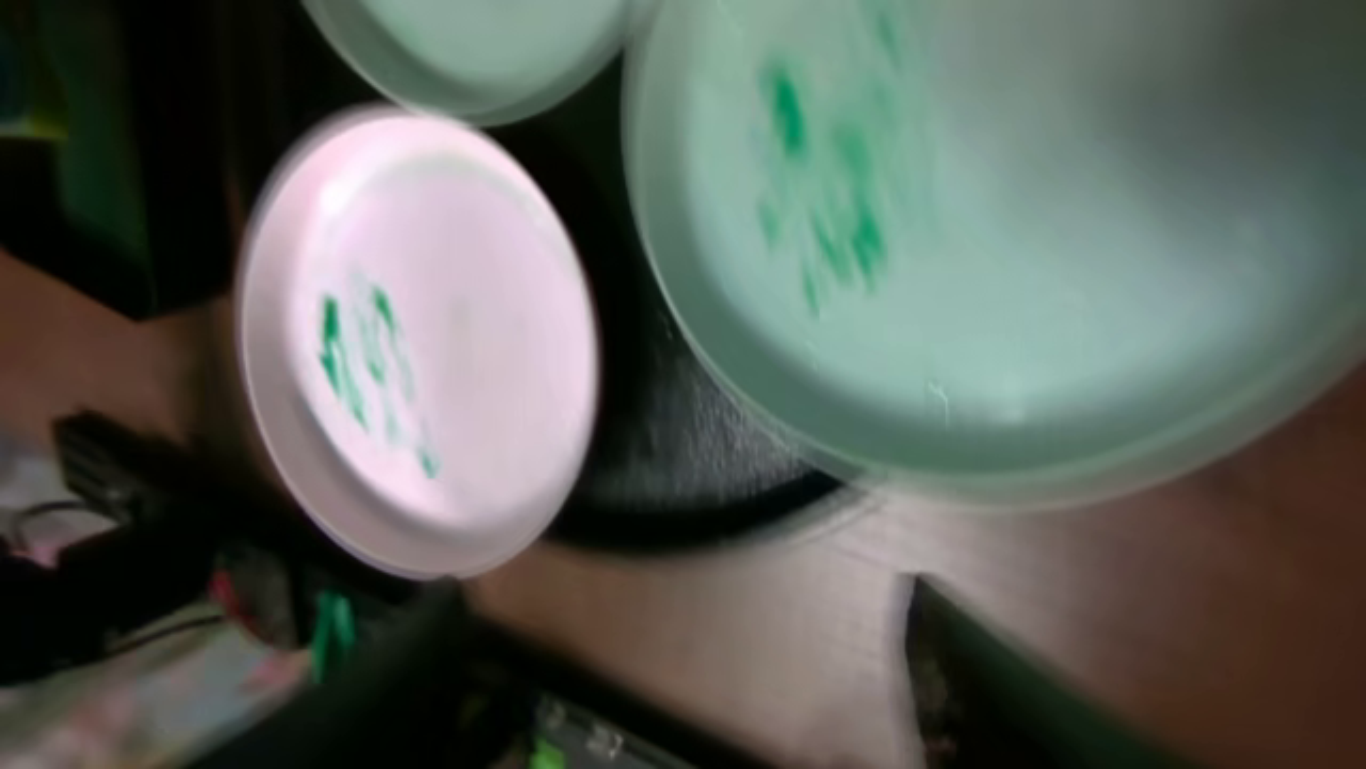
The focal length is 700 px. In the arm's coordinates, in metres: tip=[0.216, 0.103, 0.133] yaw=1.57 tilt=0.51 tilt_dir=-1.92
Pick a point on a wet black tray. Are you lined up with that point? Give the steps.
Wet black tray: at (690, 483)
Going straight down, the gripper lands at: (874, 409)
Gap right in the picture ≈ -0.070 m
Gap up in the picture ≈ -0.046 m
Picture right, in the arm's axes = (cos(yaw), sin(yaw)) = (cos(1.57), sin(1.57)) = (0.001, 1.000)
Picture up, in the arm's axes = (-sin(yaw), cos(yaw)) = (-1.000, 0.001)
Move = gap right × picture right + gap up × picture up = -0.070 × (0.001, 1.000) + (-0.046) × (-1.000, 0.001) = (0.046, -0.070) m
Target = tip + move = (0.216, 0.103) + (0.046, -0.070) = (0.262, 0.033) m
Distance to move = √(0.046² + (-0.070)²) = 0.084 m
Lined up (within 0.02 m)? 0.084 ≥ 0.02, so no
